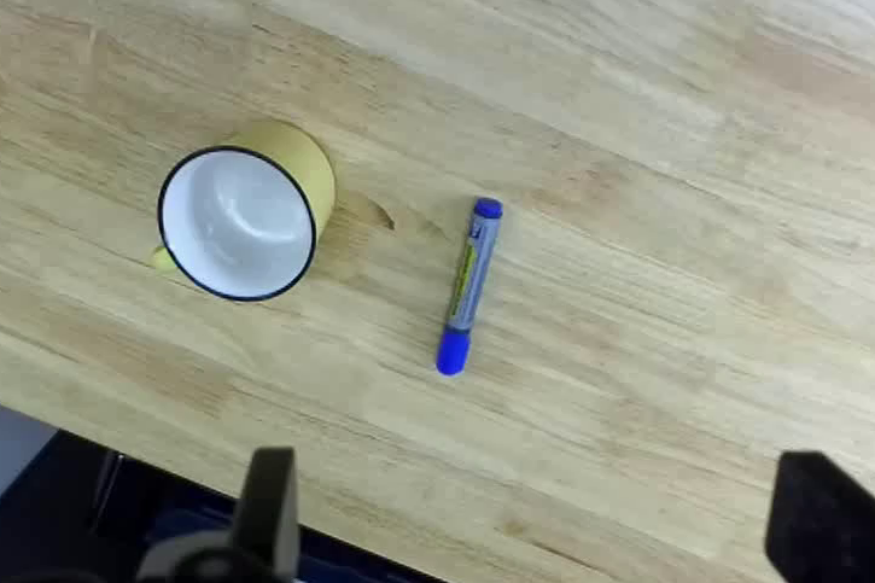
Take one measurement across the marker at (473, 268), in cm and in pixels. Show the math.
True span ≈ 12.8 cm
Edges: (447, 374), (491, 199)
Apparent span = √((491 - 447)² + (374 - 199)²) = 180 px
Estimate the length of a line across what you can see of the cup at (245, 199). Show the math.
True span ≈ 11.6 cm
Edges: (209, 291), (278, 120)
Apparent span = √((278 - 209)² + (291 - 120)²) = 184 px
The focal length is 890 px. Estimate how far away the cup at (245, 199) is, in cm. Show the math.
Distance from the camera = focal length · true span / apparent span = 890 · 11.6 / 184 = 56.1 cm
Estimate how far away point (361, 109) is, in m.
0.561
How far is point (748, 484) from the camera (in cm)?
64.4
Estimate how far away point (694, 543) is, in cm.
67.9
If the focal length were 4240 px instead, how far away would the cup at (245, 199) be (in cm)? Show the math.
Distance from the camera = focal length · true span / apparent span = 4240 · 11.6 / 184 = 267.3 cm
